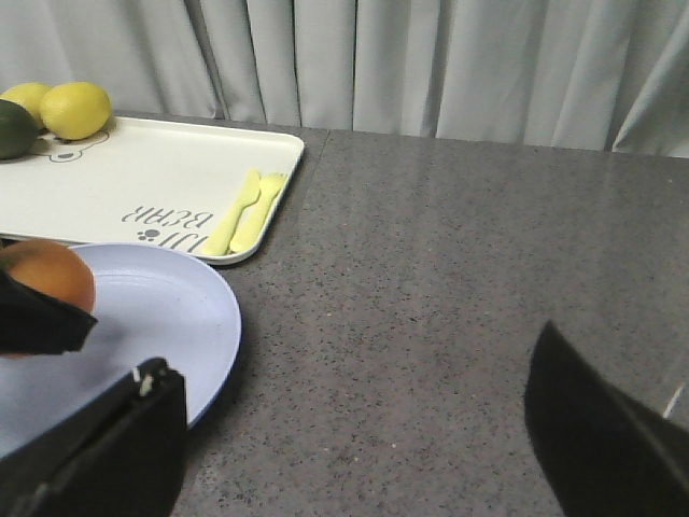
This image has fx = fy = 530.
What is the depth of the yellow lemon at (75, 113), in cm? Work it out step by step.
Physical span ≈ 6.7 cm
Opposite edges: (75, 82), (75, 139)
Span in the image = 139 − 82 = 57 px
Depth = focal length × physical span ÷ span in the image = 530 × 6.7 ÷ 57 = 62.3 cm
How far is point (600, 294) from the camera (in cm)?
45.5
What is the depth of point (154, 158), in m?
0.626
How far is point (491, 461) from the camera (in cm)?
32.6
